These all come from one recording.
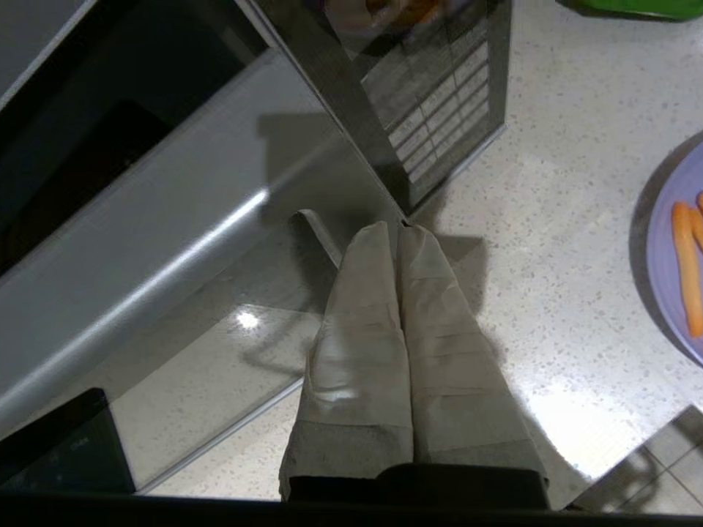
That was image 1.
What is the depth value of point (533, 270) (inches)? The camera is 14.2 in from point (533, 270).
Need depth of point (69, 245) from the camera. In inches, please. I'd say 5.0 in.
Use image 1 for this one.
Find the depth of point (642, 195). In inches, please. Around 13.6 in.
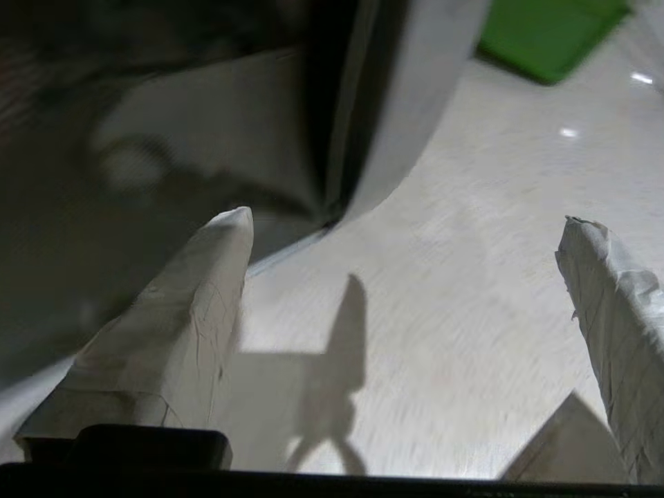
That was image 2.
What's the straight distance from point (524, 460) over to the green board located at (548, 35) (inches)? I'd say 15.3 in.
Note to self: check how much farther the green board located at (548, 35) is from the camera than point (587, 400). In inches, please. By about 4.7 in.
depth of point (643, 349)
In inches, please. 3.2 in, roughly.
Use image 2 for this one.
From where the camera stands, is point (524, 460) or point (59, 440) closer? Pretty sure it's point (59, 440).
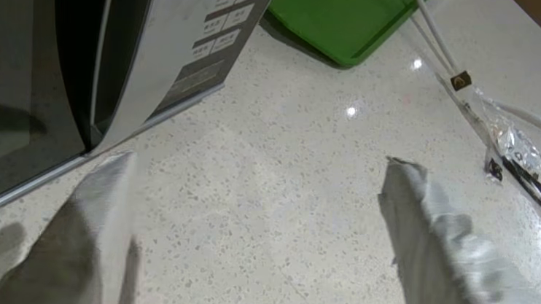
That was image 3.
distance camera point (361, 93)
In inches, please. About 18.4 in from the camera.
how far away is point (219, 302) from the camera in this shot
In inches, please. Depth: 12.1 in.
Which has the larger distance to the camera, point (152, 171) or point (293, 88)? The farther one is point (293, 88).
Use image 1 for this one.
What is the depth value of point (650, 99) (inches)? Roughly 13.8 in.
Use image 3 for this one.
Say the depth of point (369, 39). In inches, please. It's about 19.7 in away.
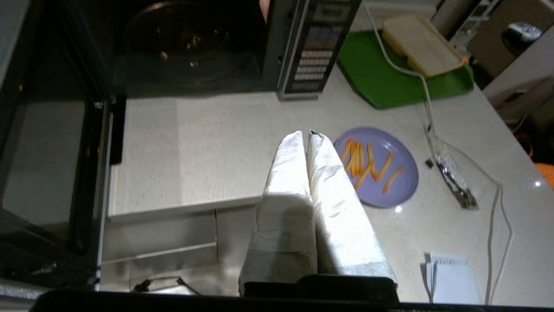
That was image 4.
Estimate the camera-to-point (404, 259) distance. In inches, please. Close to 21.1 in.
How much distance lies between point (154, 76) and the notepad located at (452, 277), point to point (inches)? Looks like 28.2 in.
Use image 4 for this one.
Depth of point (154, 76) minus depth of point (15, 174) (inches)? My estimate is 11.9 in.
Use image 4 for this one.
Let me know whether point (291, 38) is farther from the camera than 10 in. yes
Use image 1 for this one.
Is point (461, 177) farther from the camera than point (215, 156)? yes
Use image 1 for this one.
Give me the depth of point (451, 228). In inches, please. About 15.0 in.
